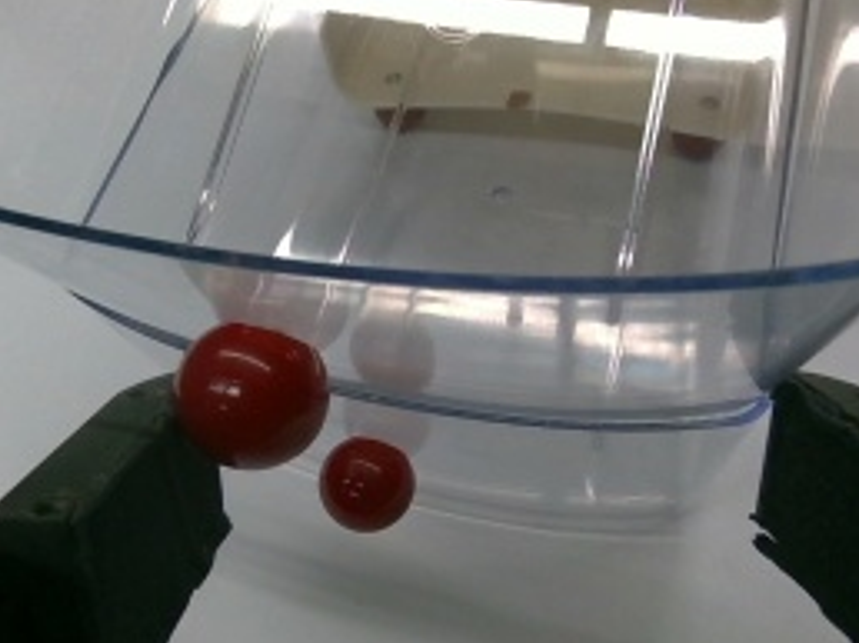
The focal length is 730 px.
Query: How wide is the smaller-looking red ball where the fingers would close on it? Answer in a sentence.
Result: The true width of the smaller-looking red ball is 1.7 cm.
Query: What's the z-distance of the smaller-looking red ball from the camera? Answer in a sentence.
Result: The smaller-looking red ball is at a depth of 12.8 cm.
